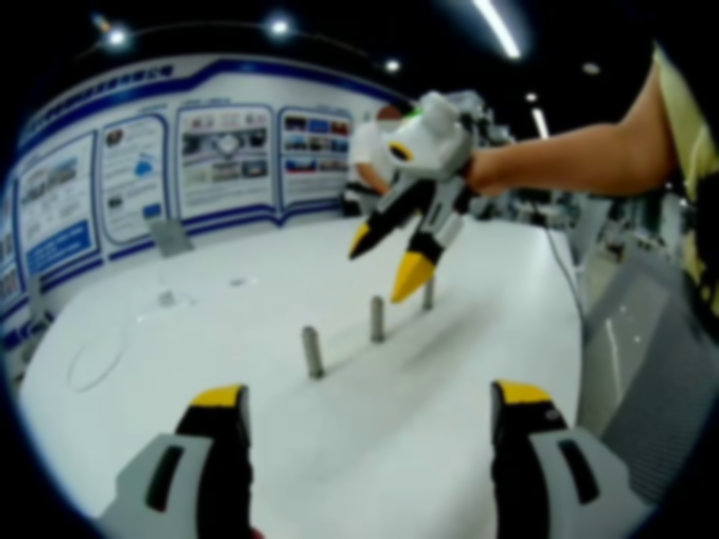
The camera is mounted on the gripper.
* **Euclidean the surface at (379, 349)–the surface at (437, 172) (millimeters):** 204
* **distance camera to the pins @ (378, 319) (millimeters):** 274
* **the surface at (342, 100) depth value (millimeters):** 2259
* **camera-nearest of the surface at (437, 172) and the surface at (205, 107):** surface at (437, 172)
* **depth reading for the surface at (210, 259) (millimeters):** 658
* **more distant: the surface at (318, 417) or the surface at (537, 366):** surface at (537, 366)
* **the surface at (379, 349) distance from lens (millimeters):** 272
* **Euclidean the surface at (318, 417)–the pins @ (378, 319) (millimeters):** 132
